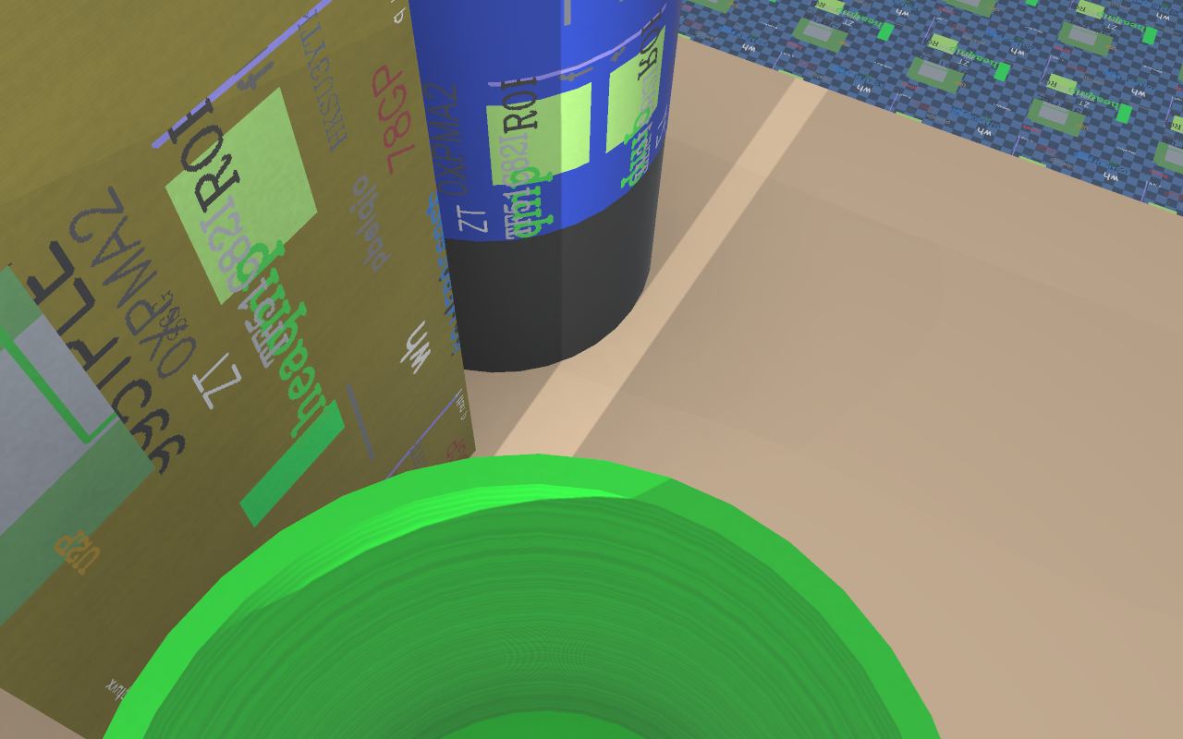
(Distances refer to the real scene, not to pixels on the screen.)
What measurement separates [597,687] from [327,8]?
0.097m

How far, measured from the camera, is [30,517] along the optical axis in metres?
0.100

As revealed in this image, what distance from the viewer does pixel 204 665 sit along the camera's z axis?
9.2 cm

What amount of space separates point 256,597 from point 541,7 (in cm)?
7.8

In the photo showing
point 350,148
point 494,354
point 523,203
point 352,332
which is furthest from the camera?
point 494,354

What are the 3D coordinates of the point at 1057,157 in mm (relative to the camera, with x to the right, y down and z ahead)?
(629, -286, 1481)

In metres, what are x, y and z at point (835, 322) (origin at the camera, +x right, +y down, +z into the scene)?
(0.047, -0.009, 0.212)

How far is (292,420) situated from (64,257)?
0.158 feet

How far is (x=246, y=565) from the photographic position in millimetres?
93

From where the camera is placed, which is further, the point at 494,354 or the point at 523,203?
the point at 494,354

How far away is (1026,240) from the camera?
0.223 meters

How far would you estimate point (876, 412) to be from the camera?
202mm

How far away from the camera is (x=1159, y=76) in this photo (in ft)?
5.132

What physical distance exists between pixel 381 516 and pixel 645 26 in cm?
8.2

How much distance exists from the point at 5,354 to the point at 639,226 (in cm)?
11.9

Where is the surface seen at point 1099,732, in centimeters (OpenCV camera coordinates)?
(8.0, 5.7, 17.3)

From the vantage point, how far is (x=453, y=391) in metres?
0.172

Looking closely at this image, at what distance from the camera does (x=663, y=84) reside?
166mm

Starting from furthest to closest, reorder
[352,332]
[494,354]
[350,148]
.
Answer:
[494,354] > [352,332] > [350,148]

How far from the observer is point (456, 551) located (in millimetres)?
109

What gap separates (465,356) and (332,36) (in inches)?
4.03
